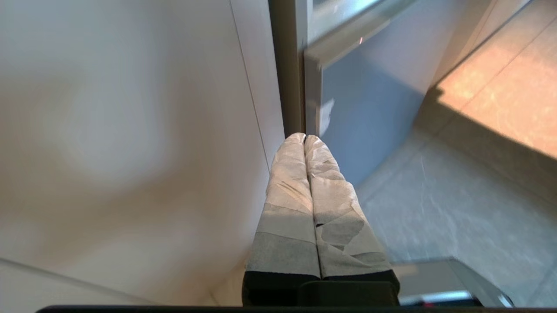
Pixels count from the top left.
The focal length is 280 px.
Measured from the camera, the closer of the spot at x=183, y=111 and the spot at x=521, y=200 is the spot at x=183, y=111.
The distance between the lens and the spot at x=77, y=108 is 0.331 metres.
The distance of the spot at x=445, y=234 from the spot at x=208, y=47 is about 1.113 metres.
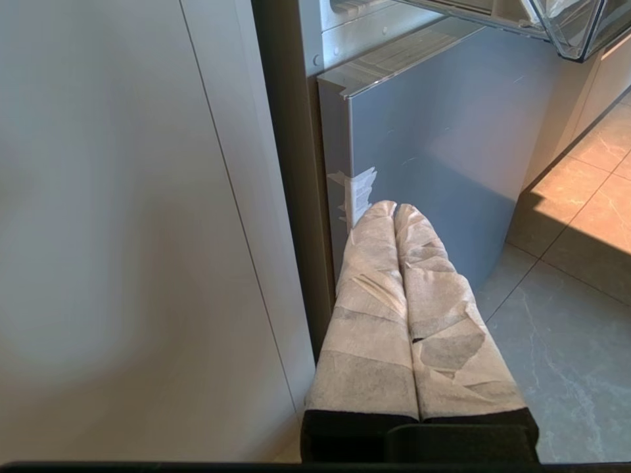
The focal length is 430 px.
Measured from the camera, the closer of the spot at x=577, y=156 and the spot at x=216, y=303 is the spot at x=216, y=303.
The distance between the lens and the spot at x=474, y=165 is 0.712 metres.
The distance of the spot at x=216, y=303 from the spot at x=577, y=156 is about 1.557 metres.
